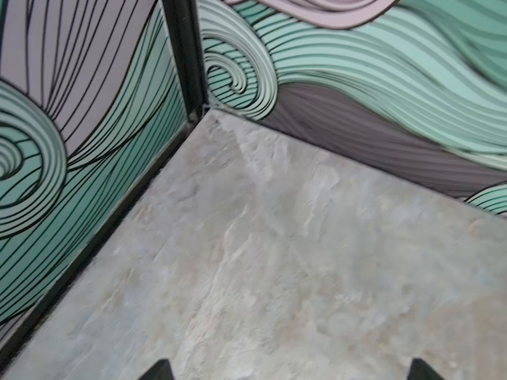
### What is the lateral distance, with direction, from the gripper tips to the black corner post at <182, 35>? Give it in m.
0.14 m left

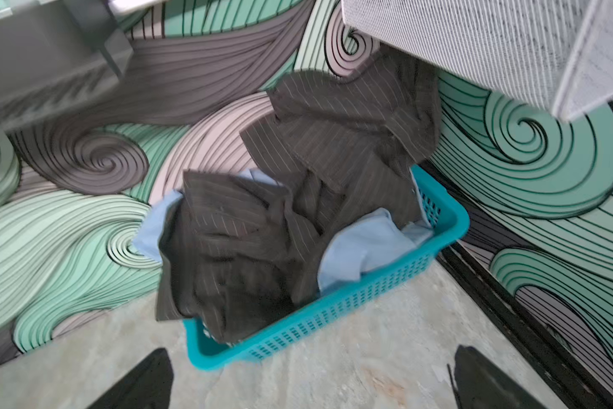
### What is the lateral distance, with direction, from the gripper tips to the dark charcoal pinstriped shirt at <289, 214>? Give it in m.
0.02 m left

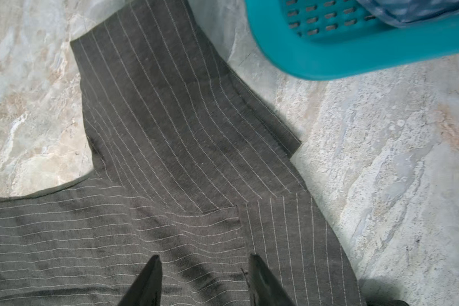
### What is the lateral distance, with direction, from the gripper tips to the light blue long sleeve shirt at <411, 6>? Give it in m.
0.16 m right

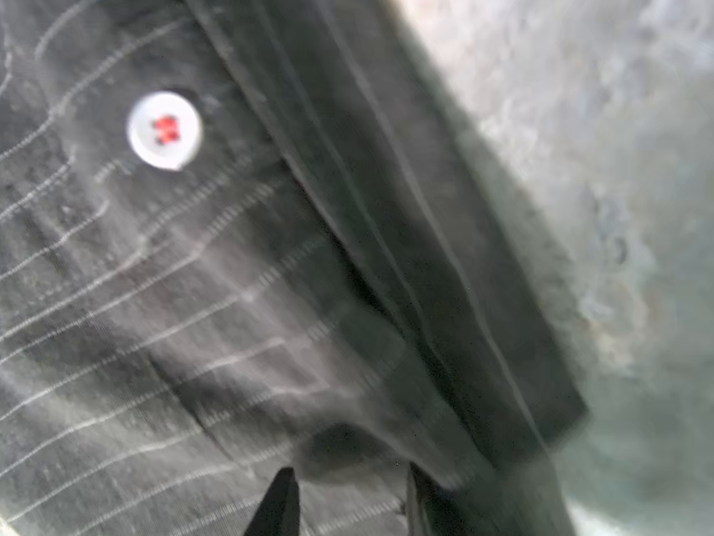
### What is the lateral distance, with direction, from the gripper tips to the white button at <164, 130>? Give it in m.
0.03 m left

